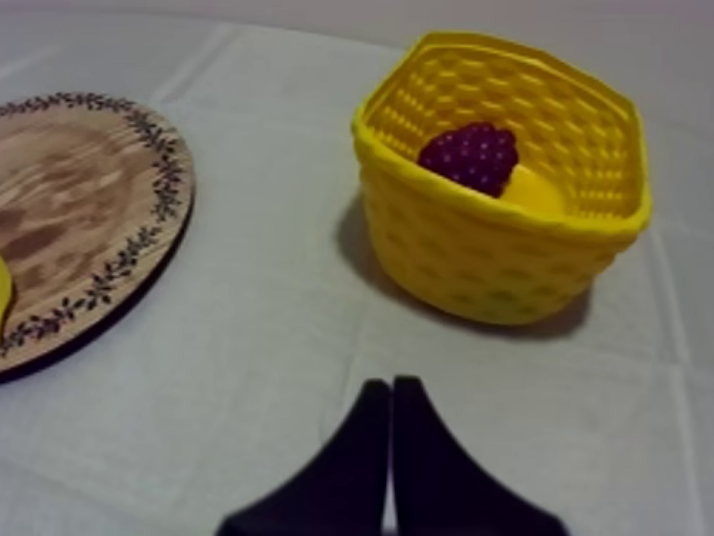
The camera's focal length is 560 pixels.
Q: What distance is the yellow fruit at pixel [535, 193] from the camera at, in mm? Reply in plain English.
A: That's 432 mm.
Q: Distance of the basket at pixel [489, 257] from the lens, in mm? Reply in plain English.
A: Maybe 286 mm.
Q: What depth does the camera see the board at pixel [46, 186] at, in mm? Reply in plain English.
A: Roughly 369 mm.
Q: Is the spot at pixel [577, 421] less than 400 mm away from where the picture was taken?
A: Yes.
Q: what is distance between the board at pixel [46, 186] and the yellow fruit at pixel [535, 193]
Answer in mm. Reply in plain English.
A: About 386 mm apart.
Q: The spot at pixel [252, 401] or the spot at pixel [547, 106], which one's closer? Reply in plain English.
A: The spot at pixel [252, 401] sits closer.
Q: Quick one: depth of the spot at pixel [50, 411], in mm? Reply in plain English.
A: About 257 mm from the camera.
